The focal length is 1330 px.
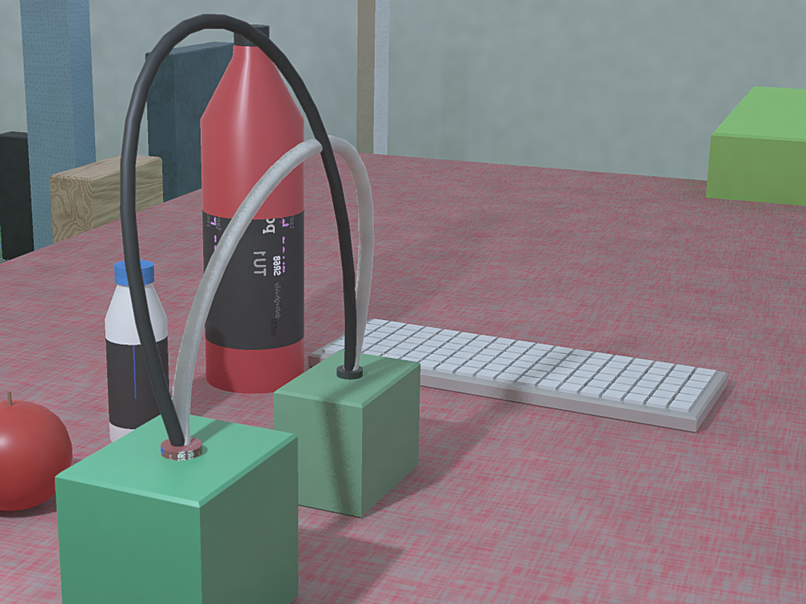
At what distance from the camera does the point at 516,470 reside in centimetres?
100.5

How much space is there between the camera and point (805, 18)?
368.6 centimetres

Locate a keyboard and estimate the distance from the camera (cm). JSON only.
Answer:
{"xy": [546, 374], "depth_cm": 117.3}

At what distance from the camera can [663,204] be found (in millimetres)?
1974

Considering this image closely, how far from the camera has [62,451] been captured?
2.977 feet

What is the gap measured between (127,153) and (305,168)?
148.5 centimetres

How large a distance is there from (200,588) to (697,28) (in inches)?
135.33

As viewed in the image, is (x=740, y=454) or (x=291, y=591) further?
(x=740, y=454)

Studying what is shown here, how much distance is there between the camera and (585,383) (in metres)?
1.15

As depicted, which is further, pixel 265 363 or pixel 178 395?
pixel 265 363

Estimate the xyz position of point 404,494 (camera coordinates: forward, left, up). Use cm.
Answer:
(95.9, -0.1, -13.9)

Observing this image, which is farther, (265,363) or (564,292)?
(564,292)

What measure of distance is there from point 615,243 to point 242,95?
75.9 cm

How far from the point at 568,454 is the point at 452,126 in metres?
3.42

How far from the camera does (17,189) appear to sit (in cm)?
429.3

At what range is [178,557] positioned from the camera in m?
0.70

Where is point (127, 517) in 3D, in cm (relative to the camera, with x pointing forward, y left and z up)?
(70.4, 14.6, -11.4)

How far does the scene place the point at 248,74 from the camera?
3.611 feet
